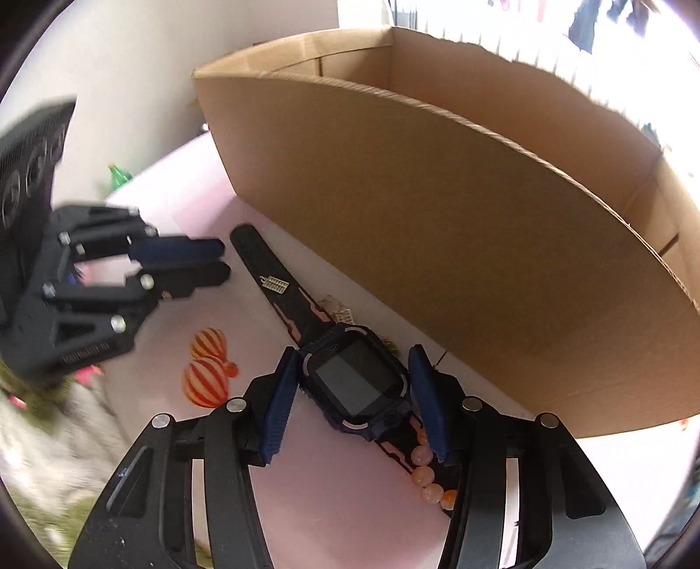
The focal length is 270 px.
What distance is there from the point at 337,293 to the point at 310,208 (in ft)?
0.158

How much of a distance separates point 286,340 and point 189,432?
72 mm

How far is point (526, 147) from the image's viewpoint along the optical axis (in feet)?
0.606

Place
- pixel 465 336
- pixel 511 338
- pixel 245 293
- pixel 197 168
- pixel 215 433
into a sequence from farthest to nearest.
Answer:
pixel 197 168, pixel 245 293, pixel 465 336, pixel 511 338, pixel 215 433

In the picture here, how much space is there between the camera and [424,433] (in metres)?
0.100

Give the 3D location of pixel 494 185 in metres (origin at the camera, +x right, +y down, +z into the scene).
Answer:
(0.033, -0.023, 0.054)

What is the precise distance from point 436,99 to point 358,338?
0.806 feet

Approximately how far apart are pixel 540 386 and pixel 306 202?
0.461 ft

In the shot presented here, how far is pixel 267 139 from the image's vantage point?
0.107 metres

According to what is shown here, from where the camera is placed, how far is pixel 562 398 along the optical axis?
0.282 ft

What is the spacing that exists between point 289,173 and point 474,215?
0.088 metres

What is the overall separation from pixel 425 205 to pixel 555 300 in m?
0.049

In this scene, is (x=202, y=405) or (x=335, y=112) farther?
(x=202, y=405)

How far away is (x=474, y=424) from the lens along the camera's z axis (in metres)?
0.066

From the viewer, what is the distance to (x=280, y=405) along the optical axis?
0.085 m

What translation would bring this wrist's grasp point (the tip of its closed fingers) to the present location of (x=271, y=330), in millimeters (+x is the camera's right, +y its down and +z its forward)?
(-44, -13, 5)

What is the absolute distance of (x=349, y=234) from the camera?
12.0 centimetres

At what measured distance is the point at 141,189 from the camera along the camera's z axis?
0.185 meters

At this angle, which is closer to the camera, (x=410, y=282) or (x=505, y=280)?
(x=505, y=280)

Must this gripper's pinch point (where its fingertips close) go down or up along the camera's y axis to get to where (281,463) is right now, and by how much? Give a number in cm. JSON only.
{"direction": "down", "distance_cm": 4.2}

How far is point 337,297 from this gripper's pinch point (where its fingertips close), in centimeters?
3.6

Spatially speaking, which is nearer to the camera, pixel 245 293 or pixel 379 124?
pixel 379 124

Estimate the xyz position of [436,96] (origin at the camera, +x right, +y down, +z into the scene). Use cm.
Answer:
(8.2, -19.0, 21.3)

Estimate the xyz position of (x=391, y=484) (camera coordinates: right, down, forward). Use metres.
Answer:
(0.016, 0.086, 0.092)

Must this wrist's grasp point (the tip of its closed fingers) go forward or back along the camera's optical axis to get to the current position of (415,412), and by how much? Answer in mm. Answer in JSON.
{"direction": "back", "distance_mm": 25}

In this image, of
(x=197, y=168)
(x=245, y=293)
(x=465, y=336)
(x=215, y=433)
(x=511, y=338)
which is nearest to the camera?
(x=215, y=433)

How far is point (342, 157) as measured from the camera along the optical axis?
0.280 feet
